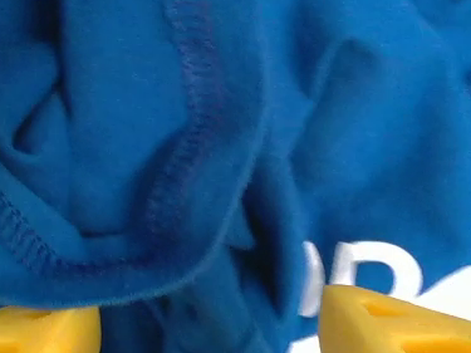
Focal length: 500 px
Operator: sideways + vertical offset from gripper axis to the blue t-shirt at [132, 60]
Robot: 14 mm to the left, 43 mm up
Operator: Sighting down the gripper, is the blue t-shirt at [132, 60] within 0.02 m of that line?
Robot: No
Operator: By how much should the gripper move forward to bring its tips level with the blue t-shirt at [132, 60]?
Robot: 20 mm
